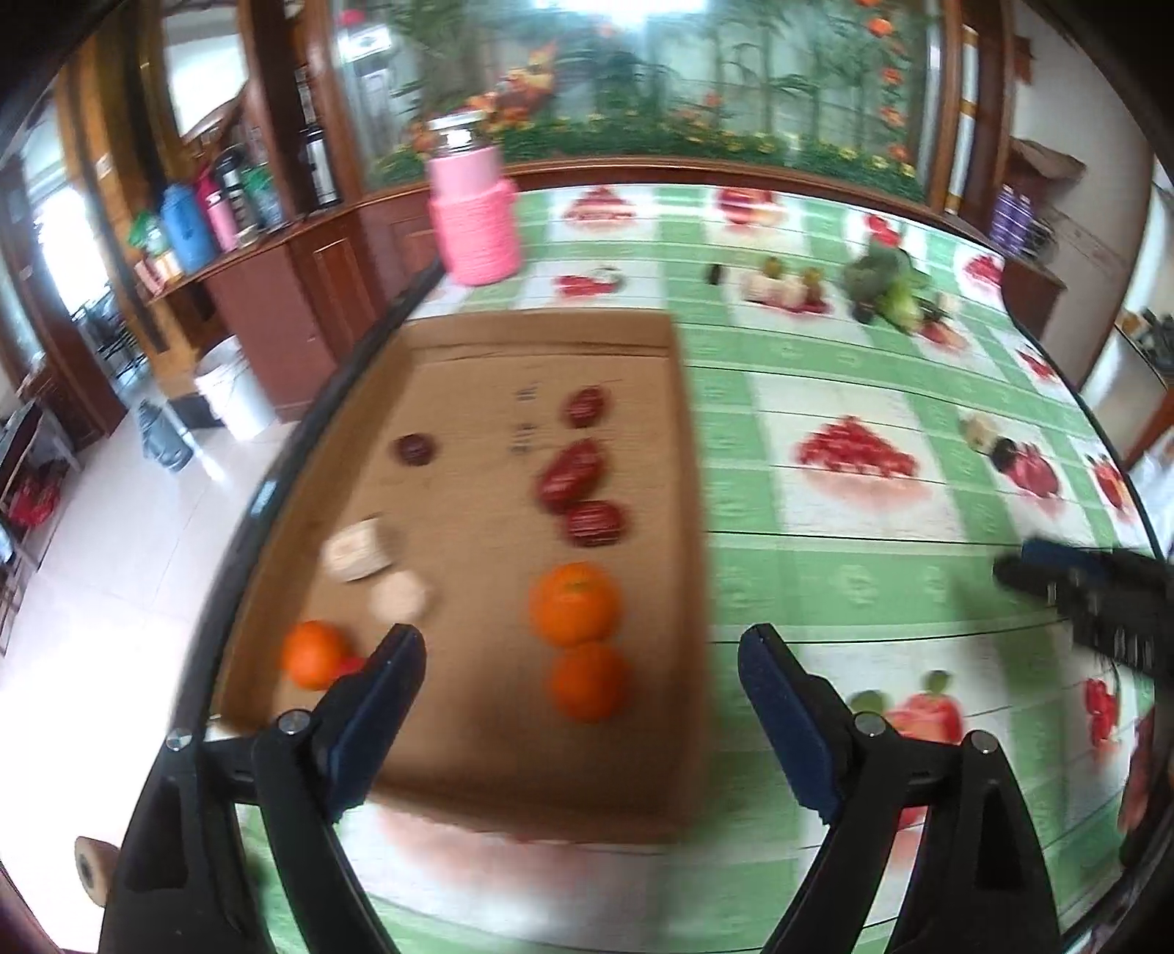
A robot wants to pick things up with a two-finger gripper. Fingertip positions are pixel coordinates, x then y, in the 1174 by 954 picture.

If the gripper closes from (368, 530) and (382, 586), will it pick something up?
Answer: Yes

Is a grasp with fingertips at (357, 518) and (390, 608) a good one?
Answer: Yes

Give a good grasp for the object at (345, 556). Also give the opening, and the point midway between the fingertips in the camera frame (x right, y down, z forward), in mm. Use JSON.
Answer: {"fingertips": [[329, 617], [406, 506]], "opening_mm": 73, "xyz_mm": [-109, 28, 213]}

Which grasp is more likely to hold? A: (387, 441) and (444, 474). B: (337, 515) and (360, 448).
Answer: A

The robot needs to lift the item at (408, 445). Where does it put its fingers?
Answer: [[407, 491], [423, 426]]

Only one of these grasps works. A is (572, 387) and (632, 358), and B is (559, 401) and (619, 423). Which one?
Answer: B

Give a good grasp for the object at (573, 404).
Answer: [[550, 433], [621, 398]]

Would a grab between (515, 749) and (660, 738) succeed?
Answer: No

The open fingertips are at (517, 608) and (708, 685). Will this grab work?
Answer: No

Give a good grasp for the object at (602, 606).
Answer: [[513, 656], [648, 644]]

